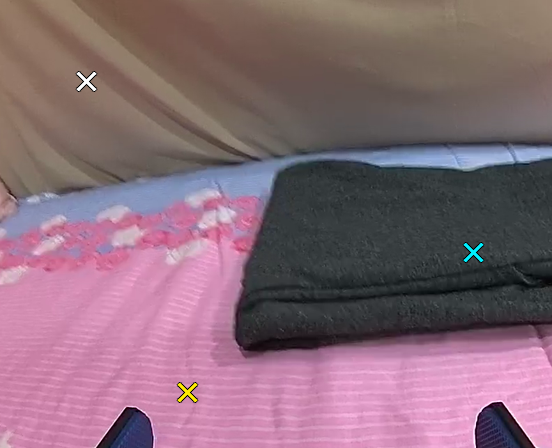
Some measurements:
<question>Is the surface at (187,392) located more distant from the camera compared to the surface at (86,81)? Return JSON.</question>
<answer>{"estimate": false}</answer>
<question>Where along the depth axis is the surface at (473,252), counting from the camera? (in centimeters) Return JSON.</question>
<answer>{"estimate_cm": 24}</answer>
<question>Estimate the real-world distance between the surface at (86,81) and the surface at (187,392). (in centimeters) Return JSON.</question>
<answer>{"estimate_cm": 41}</answer>
